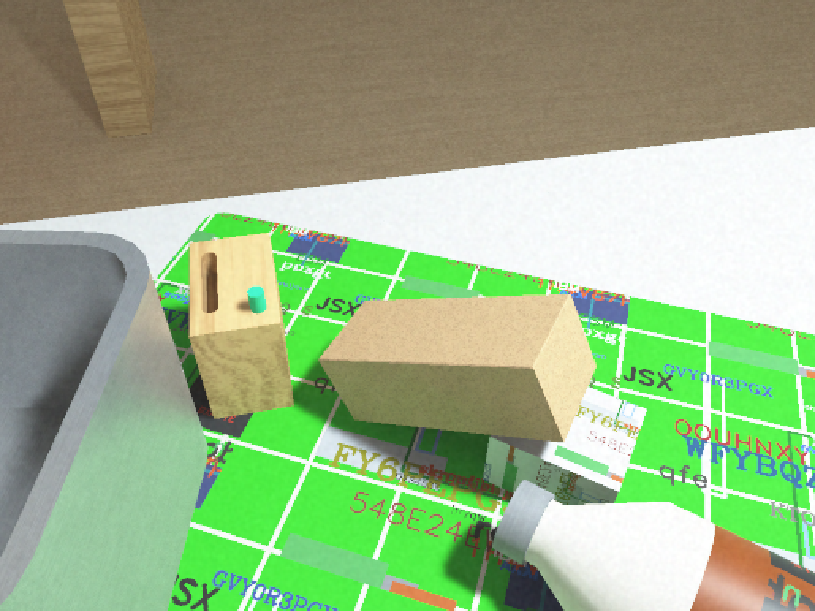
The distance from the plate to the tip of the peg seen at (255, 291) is 1.1 centimeters.
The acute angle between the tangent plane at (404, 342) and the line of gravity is 63°.
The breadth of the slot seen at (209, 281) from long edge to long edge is 0.8 centimeters.
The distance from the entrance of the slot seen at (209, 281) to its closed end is 1.5 centimeters.
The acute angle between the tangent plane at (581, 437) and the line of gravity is 90°.
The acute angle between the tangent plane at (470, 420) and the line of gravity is 0°.
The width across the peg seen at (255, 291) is 0.7 centimeters.
